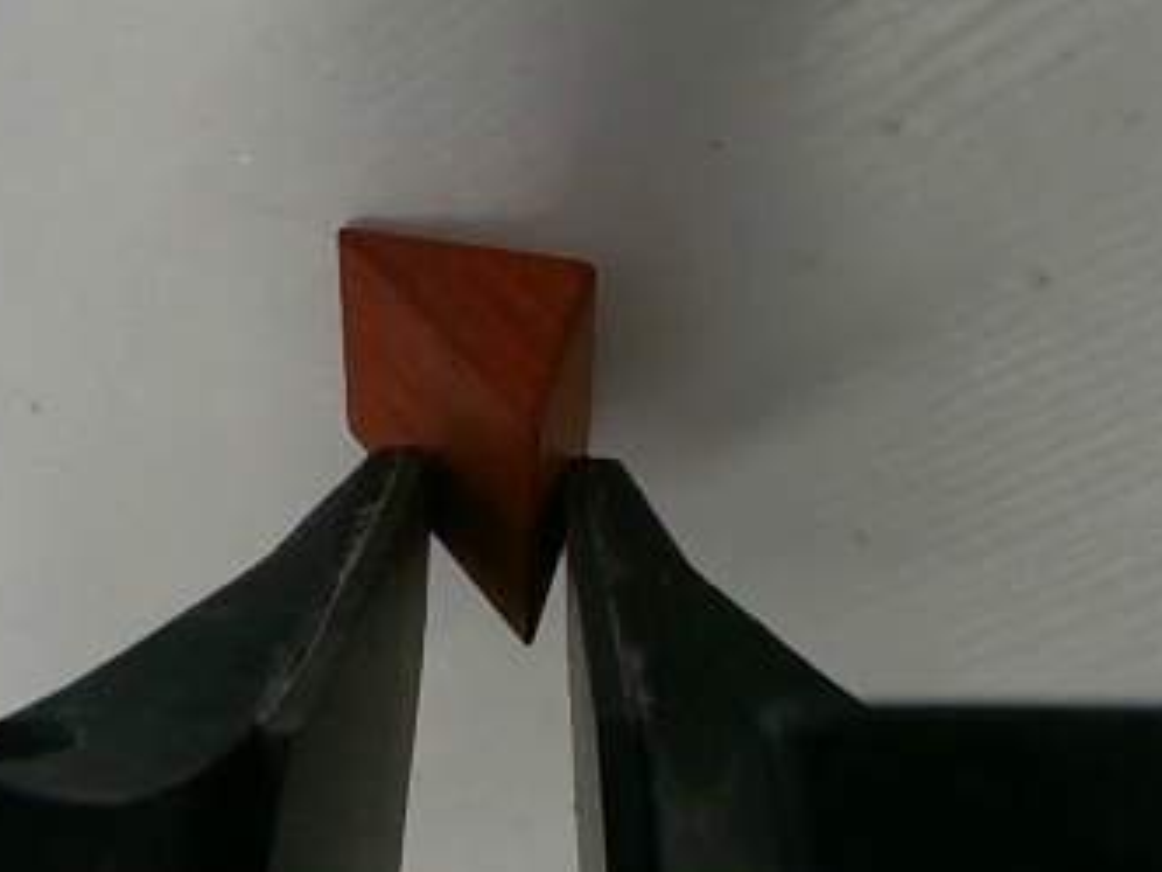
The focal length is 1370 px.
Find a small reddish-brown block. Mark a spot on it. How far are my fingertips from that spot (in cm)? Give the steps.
Where the fingertips would meet: pixel (498, 483), depth ≈ 14.9 cm
Small reddish-brown block: pixel (467, 337), depth ≈ 14.4 cm
Ahead = object depth − fingertip depth = 14.4 − 14.9 = -0.5 cm
Right of the fingertips ≈ -0.3 cm
Down from the fingertips ≈ -1.6 cm
Straight-line distance = √(ahead² + right² + down²) = √((-0.5)² + (-0.3)² + (-1.6)²) = 1.7 cm
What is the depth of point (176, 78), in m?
0.142
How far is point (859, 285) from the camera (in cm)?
14.8
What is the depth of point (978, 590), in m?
0.170
